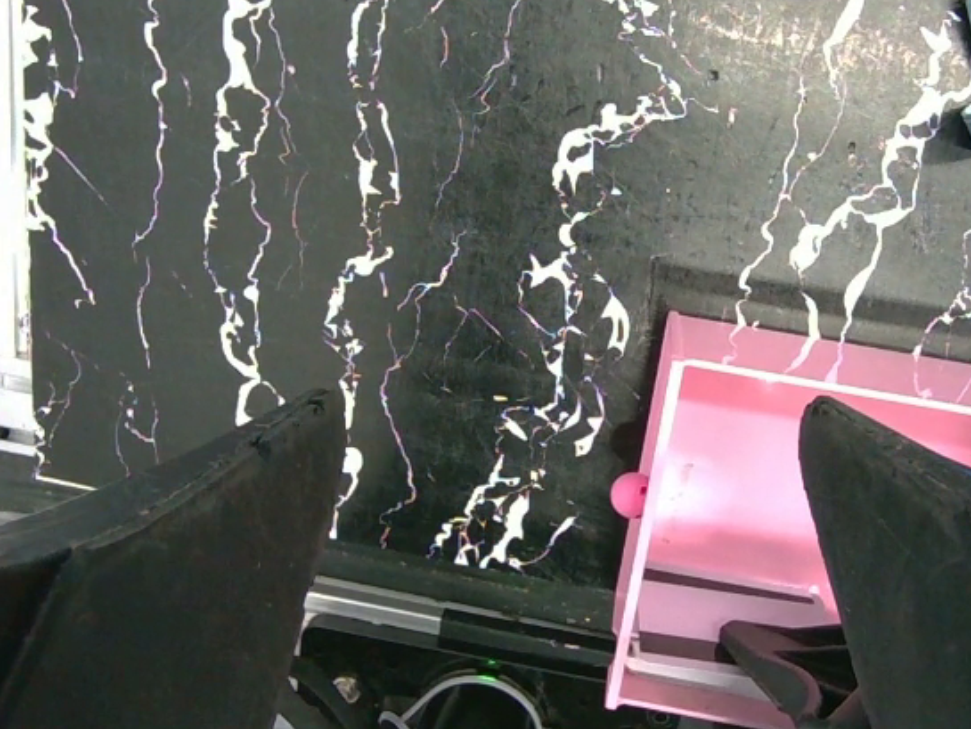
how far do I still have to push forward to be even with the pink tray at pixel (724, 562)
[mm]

64 mm

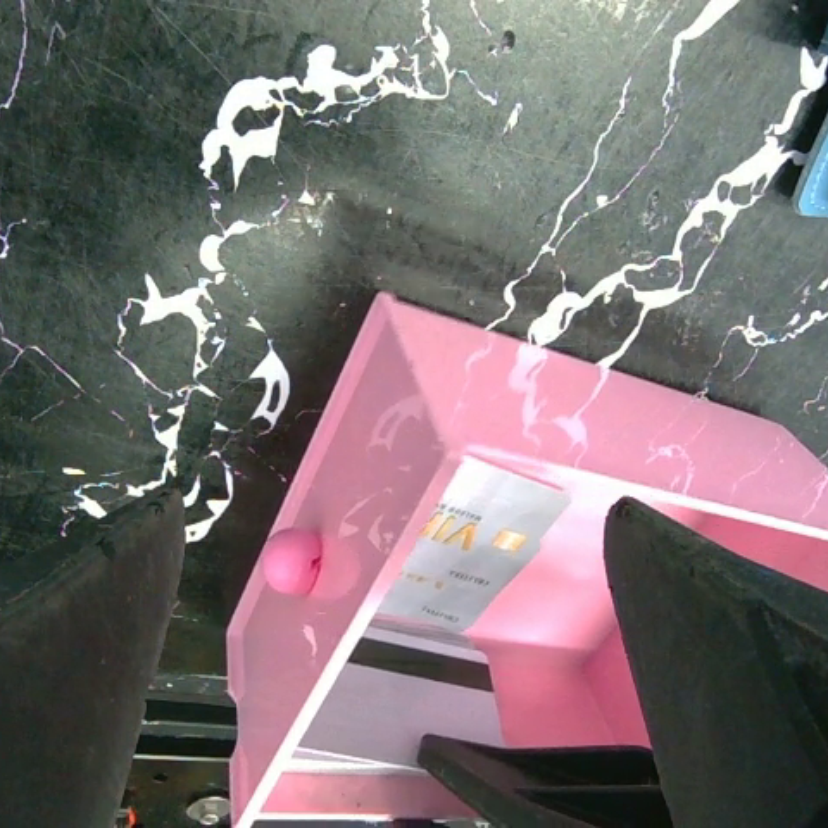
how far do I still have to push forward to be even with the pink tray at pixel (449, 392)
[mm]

40 mm

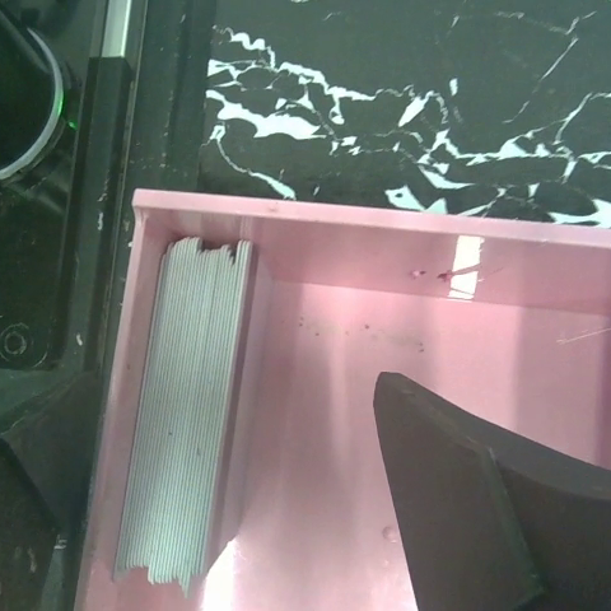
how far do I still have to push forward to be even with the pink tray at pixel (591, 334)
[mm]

23 mm

